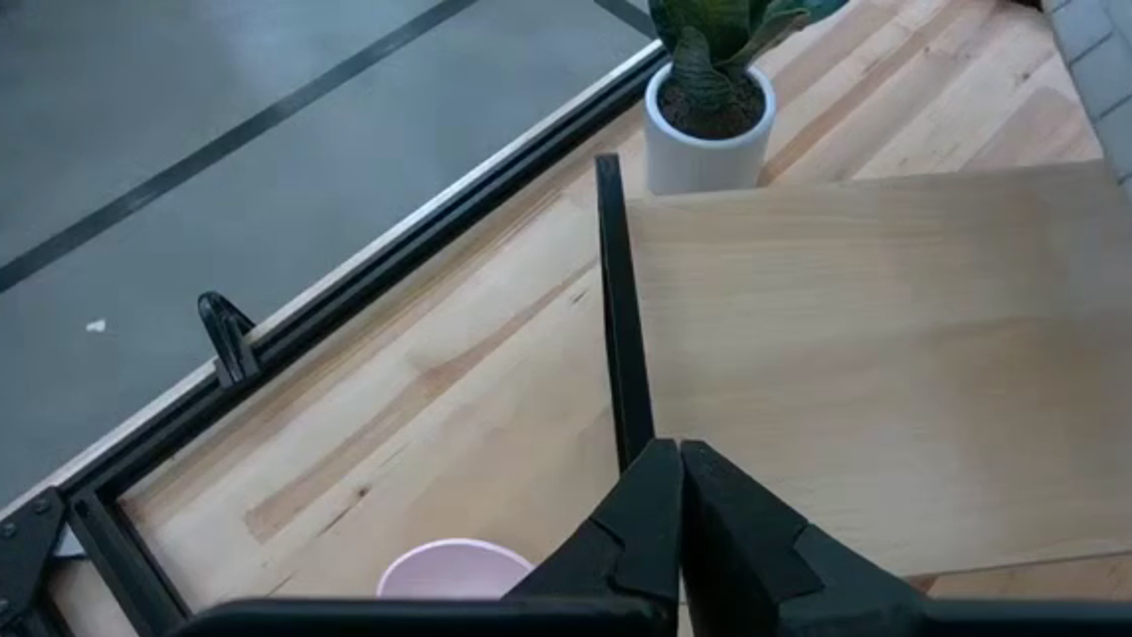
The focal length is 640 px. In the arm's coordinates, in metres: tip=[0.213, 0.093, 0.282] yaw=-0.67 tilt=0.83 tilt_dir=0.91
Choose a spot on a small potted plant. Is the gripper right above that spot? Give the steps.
Small potted plant: at (711, 99)
Where the gripper would land: (663, 596)
Offset right in the image ≈ 0.045 m
Offset up in the image ≈ 0.329 m
Image right, in the arm's axes = (cos(yaw), sin(yaw)) = (cos(-0.67), sin(-0.67)) = (0.784, -0.621)
Image up, in the arm's axes = (-sin(yaw), cos(yaw)) = (0.621, 0.784)
Move = offset right × image right + offset up × image up = 0.045 × (0.784, -0.621) + 0.329 × (0.621, 0.784) = (0.240, 0.230) m
New position = tip + move = (0.213, 0.093) + (0.240, 0.230) = (0.453, 0.323) m
Distance to move = √(0.240² + 0.230²) = 0.332 m
Lined up (within 0.02 m)? 0.332 ≥ 0.02, so no
